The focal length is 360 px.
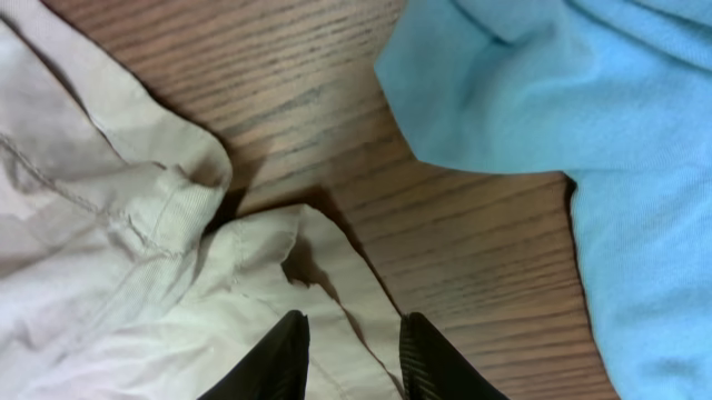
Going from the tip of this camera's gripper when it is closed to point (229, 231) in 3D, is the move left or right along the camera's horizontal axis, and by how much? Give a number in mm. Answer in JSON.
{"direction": "left", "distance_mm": 53}

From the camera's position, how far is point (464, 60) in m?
0.127

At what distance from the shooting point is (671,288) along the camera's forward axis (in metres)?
0.156

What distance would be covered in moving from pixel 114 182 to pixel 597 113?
19.2 centimetres

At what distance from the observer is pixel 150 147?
15.0 centimetres

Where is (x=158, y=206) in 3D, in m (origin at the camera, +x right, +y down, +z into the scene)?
(-0.081, 0.003, 0.150)

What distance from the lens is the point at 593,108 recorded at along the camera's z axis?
5.02 inches

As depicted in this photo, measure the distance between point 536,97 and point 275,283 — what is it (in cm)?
12.9

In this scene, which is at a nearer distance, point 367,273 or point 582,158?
point 582,158

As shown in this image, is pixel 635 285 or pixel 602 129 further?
pixel 635 285

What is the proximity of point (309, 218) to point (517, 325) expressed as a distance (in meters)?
0.110

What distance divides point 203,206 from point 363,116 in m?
0.075

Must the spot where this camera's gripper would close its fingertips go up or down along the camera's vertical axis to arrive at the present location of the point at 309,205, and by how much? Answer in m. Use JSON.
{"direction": "up", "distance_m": 0.032}

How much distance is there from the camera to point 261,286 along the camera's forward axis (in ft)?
0.533

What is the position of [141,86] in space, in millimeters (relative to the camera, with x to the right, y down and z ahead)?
(-84, -45, 142)

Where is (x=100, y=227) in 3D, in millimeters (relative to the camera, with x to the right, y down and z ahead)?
(-112, 13, 159)

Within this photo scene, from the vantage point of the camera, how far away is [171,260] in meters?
0.158

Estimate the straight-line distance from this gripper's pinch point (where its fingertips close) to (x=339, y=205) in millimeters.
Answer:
68

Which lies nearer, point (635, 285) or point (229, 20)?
point (229, 20)

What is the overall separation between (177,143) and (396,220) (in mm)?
97

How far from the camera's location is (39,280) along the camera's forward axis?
16.8 centimetres

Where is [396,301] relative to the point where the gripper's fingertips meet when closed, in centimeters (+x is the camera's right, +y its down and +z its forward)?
(2.1, 1.3, 7.4)

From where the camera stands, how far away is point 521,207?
15.1 centimetres

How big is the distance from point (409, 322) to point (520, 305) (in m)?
0.101

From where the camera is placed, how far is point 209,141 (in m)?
0.147
